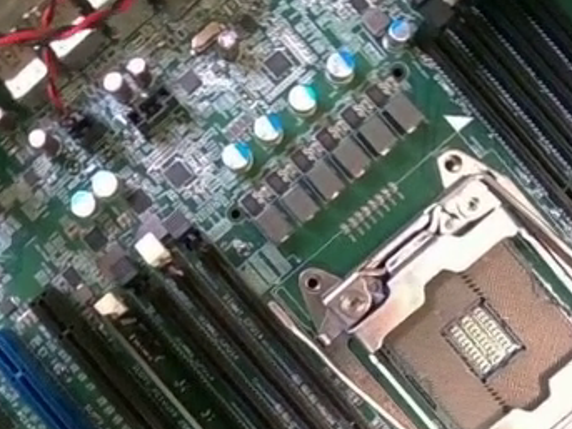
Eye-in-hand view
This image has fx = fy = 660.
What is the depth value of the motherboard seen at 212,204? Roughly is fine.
21 centimetres
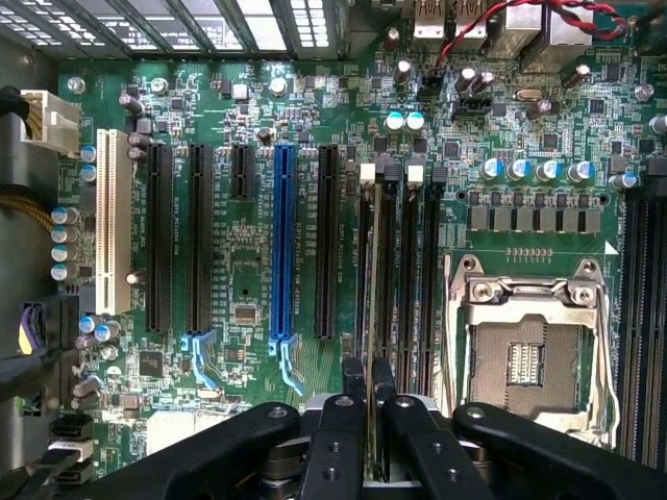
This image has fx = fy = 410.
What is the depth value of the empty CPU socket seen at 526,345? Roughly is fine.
19 centimetres
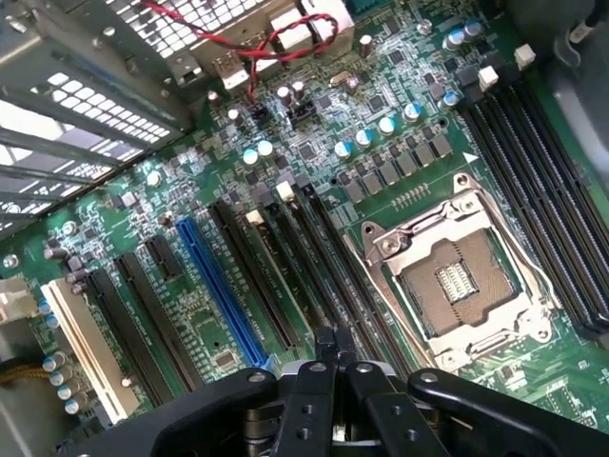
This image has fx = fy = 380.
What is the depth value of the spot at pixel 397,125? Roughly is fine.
20 centimetres
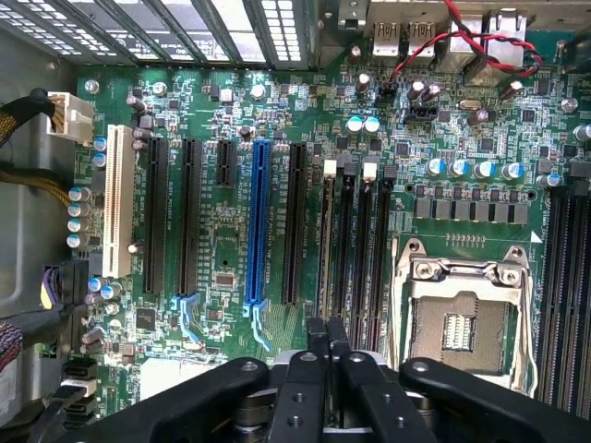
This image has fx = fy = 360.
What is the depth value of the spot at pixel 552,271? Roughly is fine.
19 centimetres
